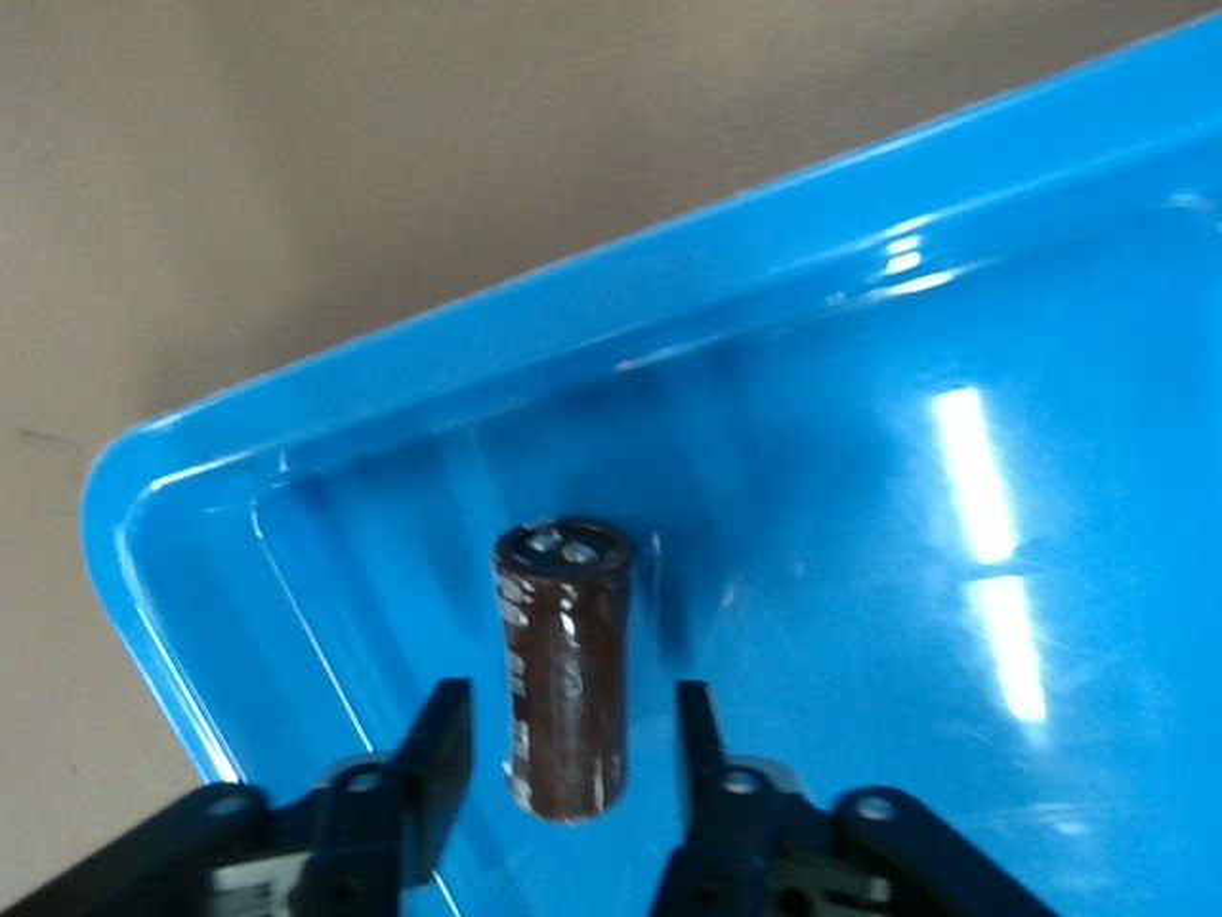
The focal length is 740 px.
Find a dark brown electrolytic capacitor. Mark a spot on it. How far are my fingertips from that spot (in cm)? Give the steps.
Where the fingertips would meet: pixel (570, 746), depth ~ 16.4 cm
Dark brown electrolytic capacitor: pixel (566, 669), depth ~ 15.0 cm
Ahead = object depth - fingertip depth = 15.0 - 16.4 = -1.4 cm
Right of the fingertips ~ 0.0 cm
Down from the fingertips ~ -2.1 cm
Straight-line distance = sqrt(ahead**2 + right**2 + down**2) = sqrt((-1.4)**2 + 0.0**2 + (-2.1)**2) = 2.5 cm
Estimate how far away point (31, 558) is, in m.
0.211
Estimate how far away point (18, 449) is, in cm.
19.8
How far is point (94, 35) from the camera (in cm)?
15.5
